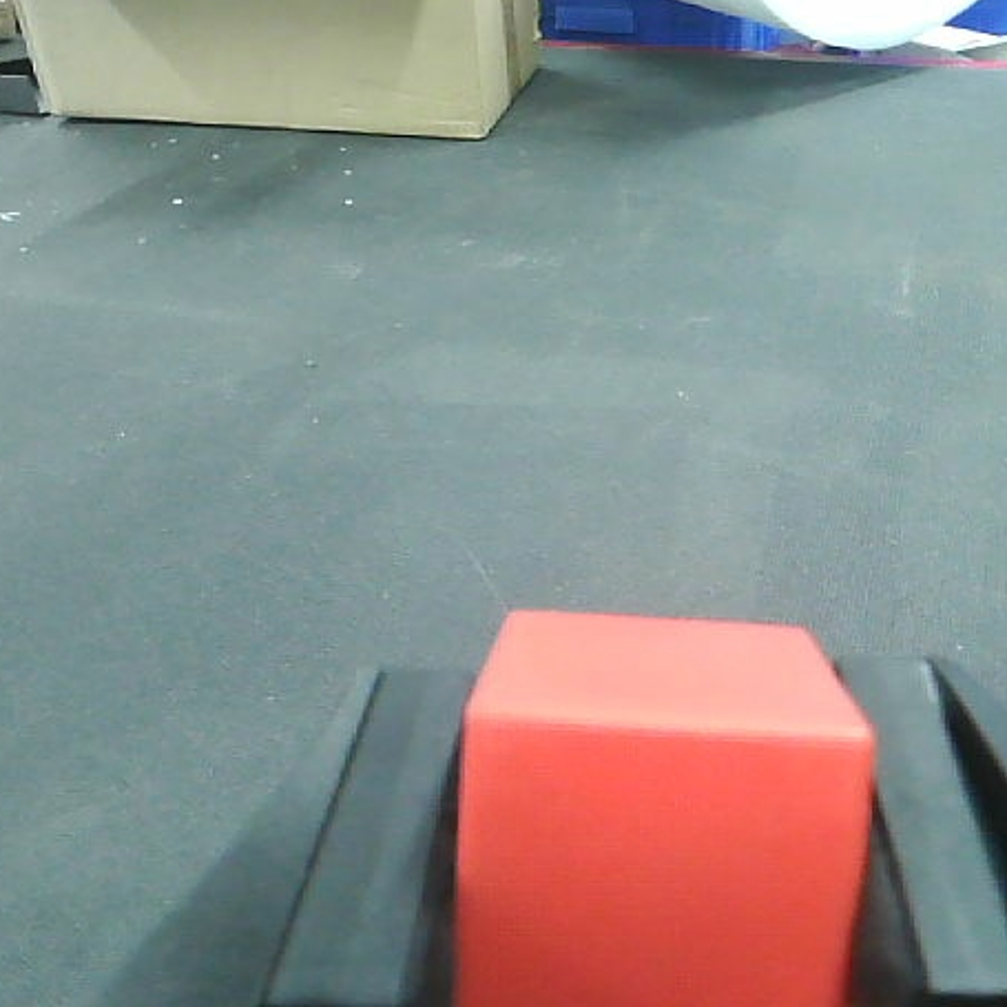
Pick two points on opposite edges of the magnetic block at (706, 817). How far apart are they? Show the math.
Physical size ~ 3.2 cm
Opposite edges: (460, 807), (869, 824)
Size in pixels = sqrt((869 - 460)**2 + (824 - 807)**2) = 409 px
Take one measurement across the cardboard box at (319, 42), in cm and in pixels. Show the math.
Physical size ~ 48.3 cm
Opposite edges: (29, 42), (536, 42)
Size in pixels = 536 - 29 = 507 px
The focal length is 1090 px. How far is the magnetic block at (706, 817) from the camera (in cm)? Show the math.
Distance = focal length * physical size / size in pixels = 1090 * 3.2 / 409 = 8.5 cm
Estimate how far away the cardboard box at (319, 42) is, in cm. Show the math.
Distance = focal length * physical size / size in pixels = 1090 * 48.3 / 507 = 103.8 cm
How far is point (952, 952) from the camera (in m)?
0.075
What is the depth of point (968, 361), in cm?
67.9
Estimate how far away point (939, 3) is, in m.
1.121
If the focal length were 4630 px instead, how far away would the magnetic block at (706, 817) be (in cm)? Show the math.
Distance = focal length * physical size / size in pixels = 4630 * 3.2 / 409 = 36.2 cm
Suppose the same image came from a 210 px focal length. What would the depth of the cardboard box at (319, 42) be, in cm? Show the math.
Distance = focal length * physical size / size in pixels = 210 * 48.3 / 507 = 20.0 cm
